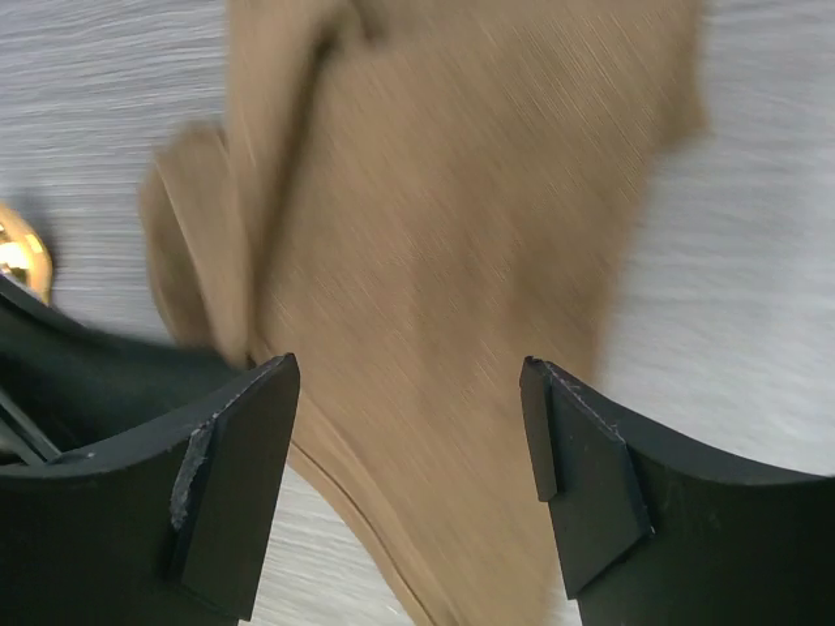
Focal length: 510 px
Q1. Sideways adjustment for the gold spoon located at (24, 257)?
[A] left 249 mm
[B] right 249 mm
A1. [A] left 249 mm

Q2. how much further does the gripper need to advance to be level with the gold spoon located at (24, 257)
[A] 149 mm
[B] 303 mm
[C] 1245 mm
[D] 614 mm
A2. [A] 149 mm

